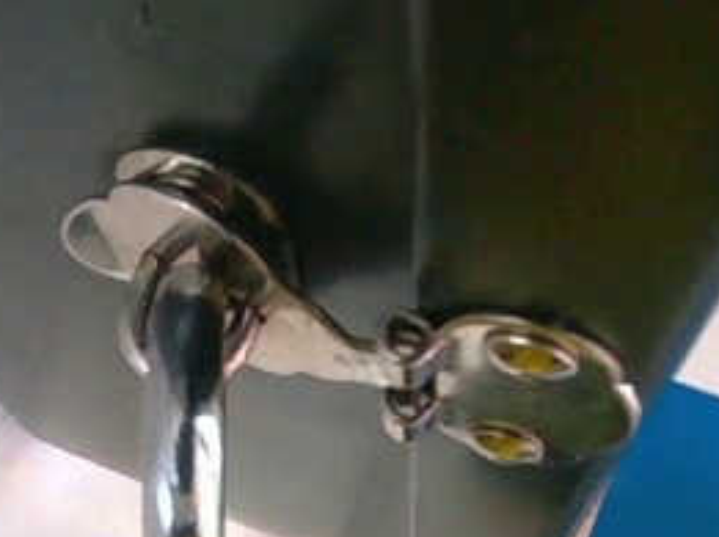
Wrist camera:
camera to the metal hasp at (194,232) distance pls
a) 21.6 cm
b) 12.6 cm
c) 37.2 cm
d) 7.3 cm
d

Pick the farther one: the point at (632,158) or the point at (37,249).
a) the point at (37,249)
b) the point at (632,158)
a

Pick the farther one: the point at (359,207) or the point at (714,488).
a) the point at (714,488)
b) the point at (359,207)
a

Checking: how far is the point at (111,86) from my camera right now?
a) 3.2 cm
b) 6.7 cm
b

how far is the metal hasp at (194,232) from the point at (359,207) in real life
1.2 cm

